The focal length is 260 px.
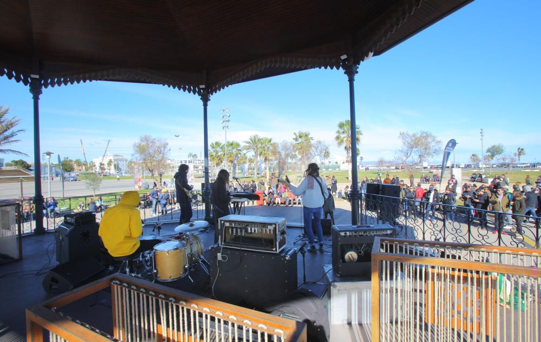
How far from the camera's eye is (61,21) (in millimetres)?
4730

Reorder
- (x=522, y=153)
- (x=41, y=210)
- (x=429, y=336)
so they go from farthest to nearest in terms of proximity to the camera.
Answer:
(x=522, y=153) > (x=41, y=210) > (x=429, y=336)

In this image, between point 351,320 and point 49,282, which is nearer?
point 351,320

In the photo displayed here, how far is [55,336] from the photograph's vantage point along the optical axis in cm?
138

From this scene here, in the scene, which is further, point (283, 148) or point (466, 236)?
point (283, 148)

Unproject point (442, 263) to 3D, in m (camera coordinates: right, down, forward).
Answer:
(1.37, 0.74, 2.06)

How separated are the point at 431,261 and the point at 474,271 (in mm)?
365

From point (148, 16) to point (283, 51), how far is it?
2.90 meters

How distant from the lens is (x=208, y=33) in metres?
5.42

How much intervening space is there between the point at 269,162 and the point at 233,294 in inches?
1786

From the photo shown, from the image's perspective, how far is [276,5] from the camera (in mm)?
4348

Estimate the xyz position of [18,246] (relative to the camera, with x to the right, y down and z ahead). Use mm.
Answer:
(-5304, 1586, 5457)

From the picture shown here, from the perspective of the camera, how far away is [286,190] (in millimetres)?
18828

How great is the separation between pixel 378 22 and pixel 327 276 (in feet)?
14.9

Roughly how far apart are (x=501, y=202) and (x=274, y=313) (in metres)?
10.9

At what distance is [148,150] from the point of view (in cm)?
3481

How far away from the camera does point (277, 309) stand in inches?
98.7

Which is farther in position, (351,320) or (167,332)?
(351,320)

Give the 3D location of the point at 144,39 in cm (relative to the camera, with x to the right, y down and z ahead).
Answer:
(-272, -283, 561)

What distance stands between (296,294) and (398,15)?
4154mm

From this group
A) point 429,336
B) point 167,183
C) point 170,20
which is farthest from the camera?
point 167,183

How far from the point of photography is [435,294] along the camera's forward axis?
2199 millimetres

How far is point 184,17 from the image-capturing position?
15.6 ft
